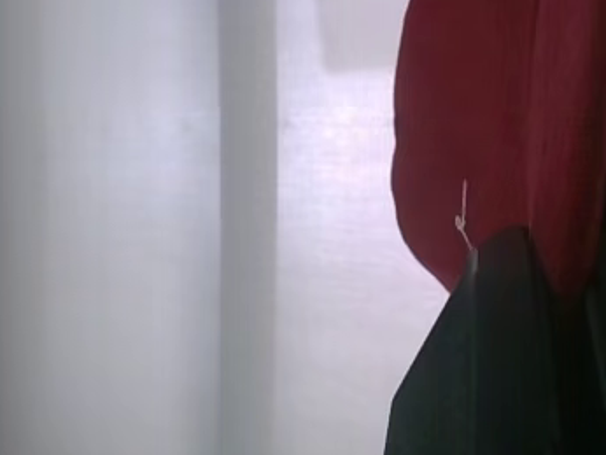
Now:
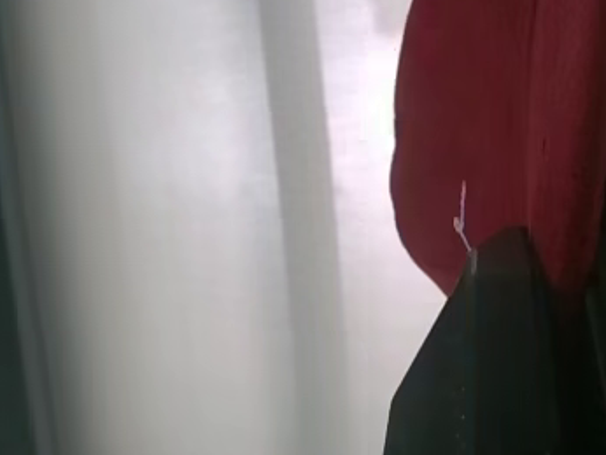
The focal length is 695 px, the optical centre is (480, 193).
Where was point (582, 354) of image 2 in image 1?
on the gripper
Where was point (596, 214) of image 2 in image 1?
on the gripper
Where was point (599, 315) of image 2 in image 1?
on the gripper
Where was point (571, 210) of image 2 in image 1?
on the gripper
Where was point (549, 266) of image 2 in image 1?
on the gripper
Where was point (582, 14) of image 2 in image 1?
on the gripper
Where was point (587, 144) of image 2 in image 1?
on the gripper
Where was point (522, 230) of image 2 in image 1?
on the gripper
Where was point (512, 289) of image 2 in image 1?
on the gripper
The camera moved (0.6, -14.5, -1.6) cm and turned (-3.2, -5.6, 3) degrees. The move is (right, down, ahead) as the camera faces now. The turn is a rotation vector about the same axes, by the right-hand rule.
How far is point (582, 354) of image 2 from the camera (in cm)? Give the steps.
Same point in image 1: it moves with the camera, so can't triangulate
Depth by eye: about 7.1 cm
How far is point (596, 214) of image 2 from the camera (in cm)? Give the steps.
Same point in image 1: it moves with the camera, so can't triangulate
Depth by eye: about 7.8 cm
